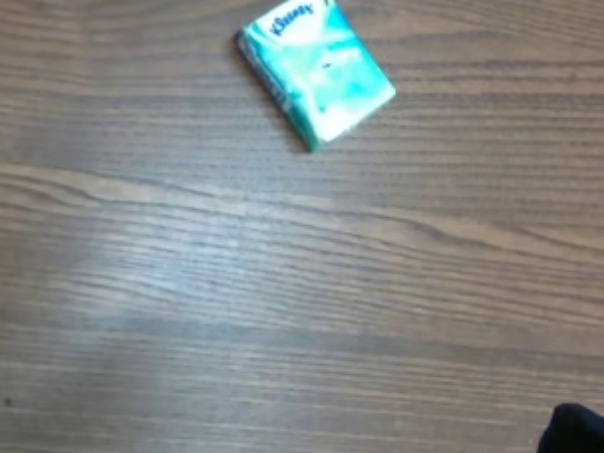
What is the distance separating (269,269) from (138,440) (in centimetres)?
10.9

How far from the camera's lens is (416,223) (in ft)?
1.243

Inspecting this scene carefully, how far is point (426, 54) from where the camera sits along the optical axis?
1.284 ft

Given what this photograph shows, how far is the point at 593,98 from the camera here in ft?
1.402

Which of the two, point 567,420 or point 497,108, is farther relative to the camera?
point 497,108

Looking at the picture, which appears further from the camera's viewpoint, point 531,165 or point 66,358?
point 531,165

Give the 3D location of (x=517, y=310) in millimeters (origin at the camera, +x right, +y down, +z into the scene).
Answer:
(125, 49, 395)

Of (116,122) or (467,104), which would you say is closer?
(116,122)

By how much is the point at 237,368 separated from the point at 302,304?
0.160 feet

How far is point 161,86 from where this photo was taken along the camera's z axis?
33.8 centimetres

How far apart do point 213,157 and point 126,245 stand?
6.6cm

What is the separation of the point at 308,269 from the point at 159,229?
8.4 cm

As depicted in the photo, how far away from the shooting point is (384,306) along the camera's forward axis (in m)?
0.368

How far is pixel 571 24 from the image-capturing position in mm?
428

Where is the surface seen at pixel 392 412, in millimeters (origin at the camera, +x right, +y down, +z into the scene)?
(48, 101, 364)

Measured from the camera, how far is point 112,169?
0.326 metres

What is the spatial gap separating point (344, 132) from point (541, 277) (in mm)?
148

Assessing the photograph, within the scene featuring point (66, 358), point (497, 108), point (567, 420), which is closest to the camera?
point (567, 420)

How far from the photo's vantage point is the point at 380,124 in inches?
14.86

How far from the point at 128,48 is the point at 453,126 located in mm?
194

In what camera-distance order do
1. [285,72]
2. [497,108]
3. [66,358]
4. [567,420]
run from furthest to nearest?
[497,108] → [285,72] → [66,358] → [567,420]

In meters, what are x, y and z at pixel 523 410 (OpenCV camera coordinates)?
(0.126, 0.106, 0.391)

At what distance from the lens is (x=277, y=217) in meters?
0.352
